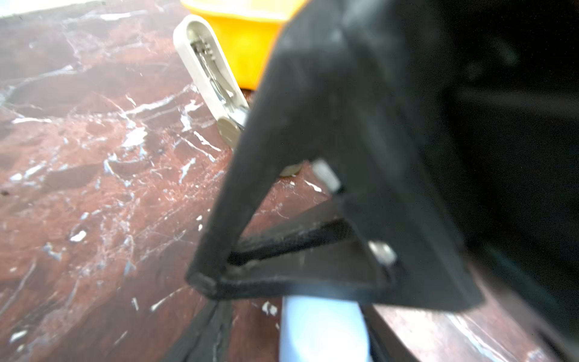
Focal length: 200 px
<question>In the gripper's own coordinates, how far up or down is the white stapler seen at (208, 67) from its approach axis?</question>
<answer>Move the gripper 9.0 centimeters up.</answer>
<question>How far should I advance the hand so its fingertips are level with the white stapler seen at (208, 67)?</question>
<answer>Estimated 9.0 centimeters.</answer>
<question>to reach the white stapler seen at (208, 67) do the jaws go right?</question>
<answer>Nope.</answer>
